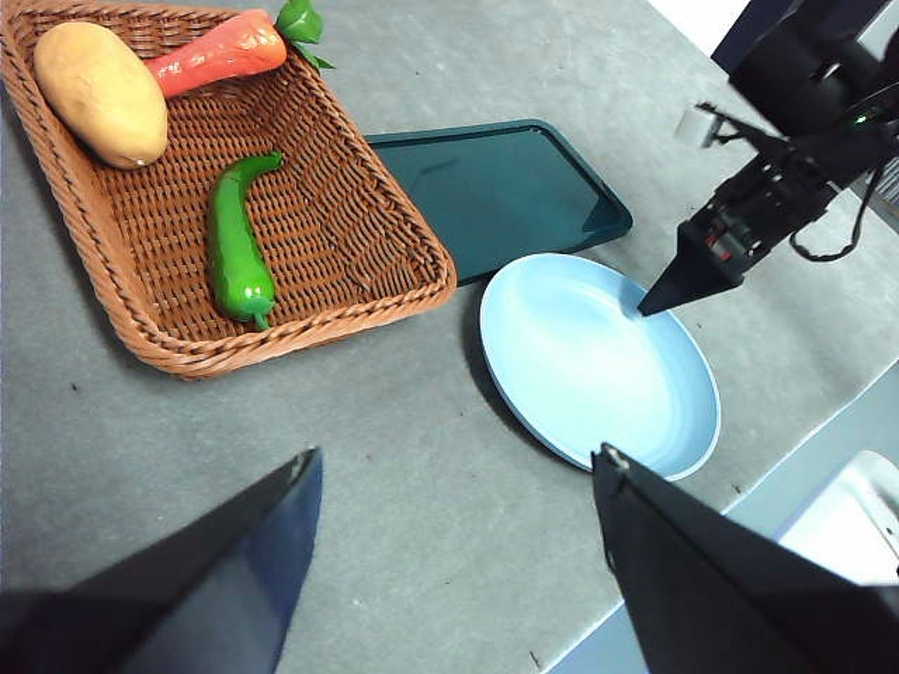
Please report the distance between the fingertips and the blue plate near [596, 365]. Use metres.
approximately 0.369 meters
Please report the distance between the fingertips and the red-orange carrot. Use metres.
approximately 0.412 meters
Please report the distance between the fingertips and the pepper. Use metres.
approximately 0.279 meters
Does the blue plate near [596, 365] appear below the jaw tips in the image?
no
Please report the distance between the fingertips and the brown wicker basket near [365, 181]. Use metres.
approximately 0.328 meters
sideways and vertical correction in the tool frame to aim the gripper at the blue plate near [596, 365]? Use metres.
right by 0.104 meters / down by 0.119 meters
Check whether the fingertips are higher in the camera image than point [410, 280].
no
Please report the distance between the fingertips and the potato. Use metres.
approximately 0.342 meters
